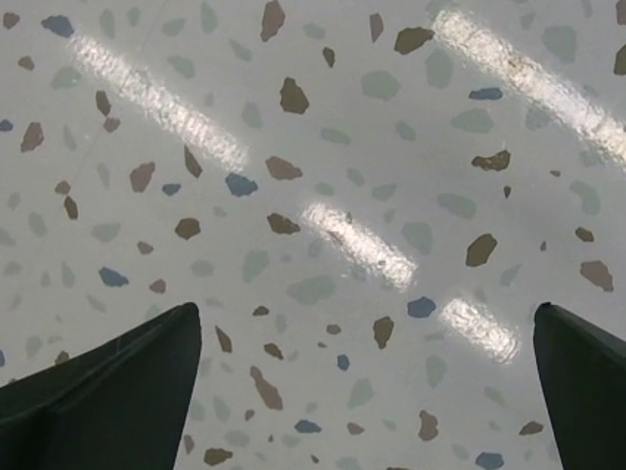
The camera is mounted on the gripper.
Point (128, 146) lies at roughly 13.5 inches from the camera.
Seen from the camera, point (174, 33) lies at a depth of 12.7 inches.
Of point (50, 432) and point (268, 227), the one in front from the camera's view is point (50, 432).
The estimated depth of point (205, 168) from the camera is 13.1 inches.
